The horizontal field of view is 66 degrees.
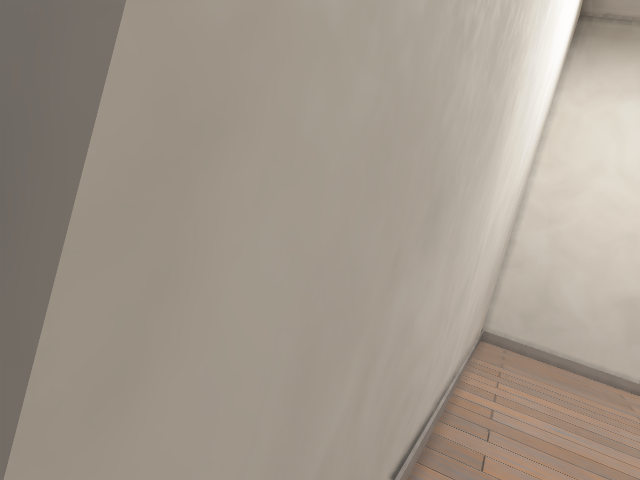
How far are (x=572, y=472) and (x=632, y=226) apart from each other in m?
2.413

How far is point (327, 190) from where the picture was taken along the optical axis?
33.7 cm

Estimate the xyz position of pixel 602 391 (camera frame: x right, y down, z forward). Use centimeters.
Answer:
(183.4, 98.4, 322.6)

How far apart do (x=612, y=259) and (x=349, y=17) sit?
386.0 cm

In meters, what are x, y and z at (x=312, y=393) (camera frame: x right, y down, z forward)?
(-0.007, 0.134, 0.434)

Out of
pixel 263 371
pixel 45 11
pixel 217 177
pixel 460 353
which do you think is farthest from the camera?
pixel 460 353

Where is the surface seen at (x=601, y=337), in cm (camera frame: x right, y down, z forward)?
(200.7, 69.5, 354.2)

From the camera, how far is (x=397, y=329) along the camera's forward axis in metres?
0.708

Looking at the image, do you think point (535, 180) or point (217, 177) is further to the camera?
point (535, 180)

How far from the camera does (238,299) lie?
0.882 ft

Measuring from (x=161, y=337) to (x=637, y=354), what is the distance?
403.1cm

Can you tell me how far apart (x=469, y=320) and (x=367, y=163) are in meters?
1.903

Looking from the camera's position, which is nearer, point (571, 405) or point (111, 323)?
point (111, 323)

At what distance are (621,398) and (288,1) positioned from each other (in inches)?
145.84

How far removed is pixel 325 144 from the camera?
1.027ft

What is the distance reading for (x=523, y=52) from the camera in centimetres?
114.1

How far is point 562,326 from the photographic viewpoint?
363.9cm

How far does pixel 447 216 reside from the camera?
32.45 inches

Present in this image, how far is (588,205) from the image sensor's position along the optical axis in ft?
11.861

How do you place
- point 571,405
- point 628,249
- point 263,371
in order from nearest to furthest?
point 263,371
point 571,405
point 628,249

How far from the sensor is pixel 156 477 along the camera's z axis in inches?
9.65

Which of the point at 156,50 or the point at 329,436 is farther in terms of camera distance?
the point at 329,436

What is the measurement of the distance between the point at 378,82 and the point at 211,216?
199 millimetres
